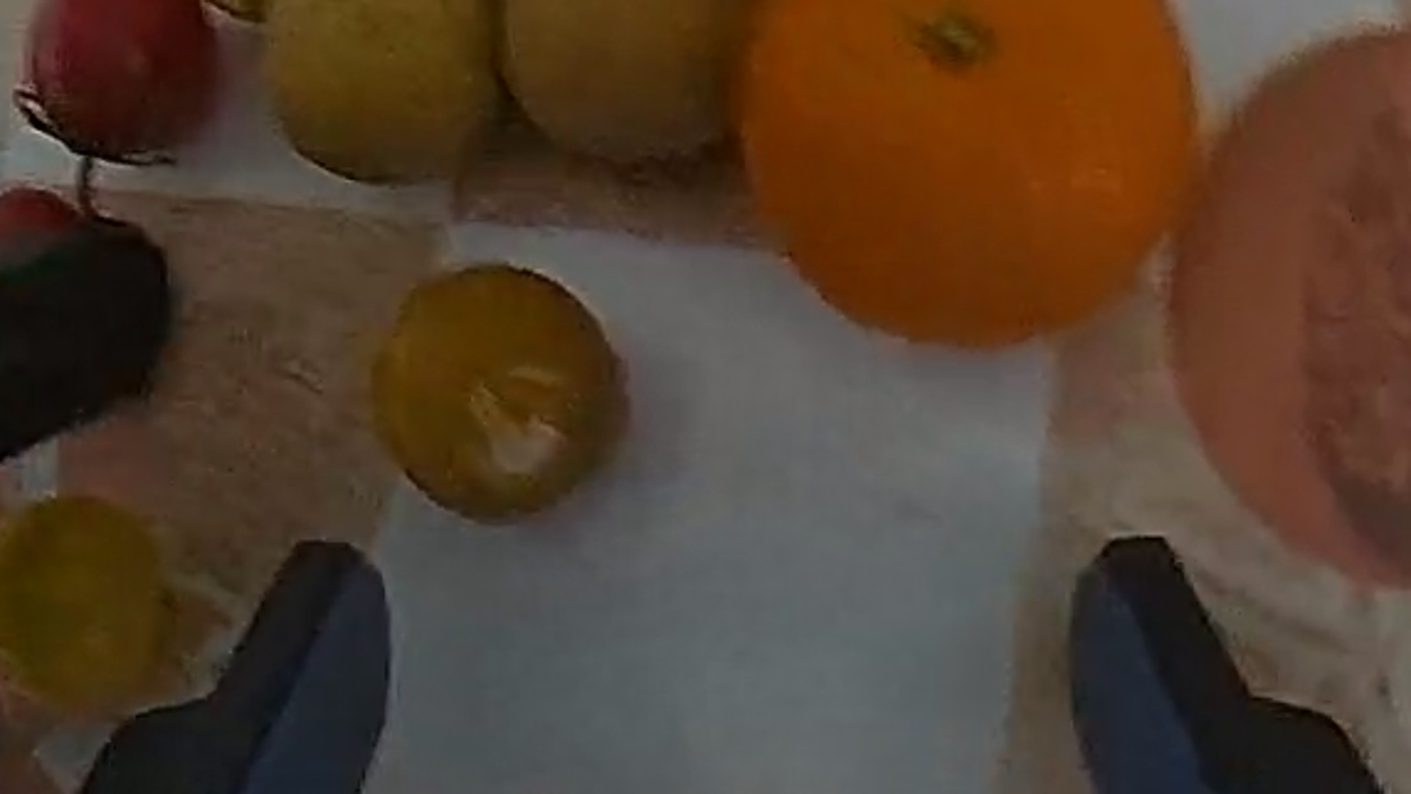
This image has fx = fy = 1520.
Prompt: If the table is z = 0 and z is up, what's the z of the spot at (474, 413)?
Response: 0.018m

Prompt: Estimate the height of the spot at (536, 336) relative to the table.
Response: 0.017m

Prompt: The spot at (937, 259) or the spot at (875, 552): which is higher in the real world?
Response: the spot at (937, 259)

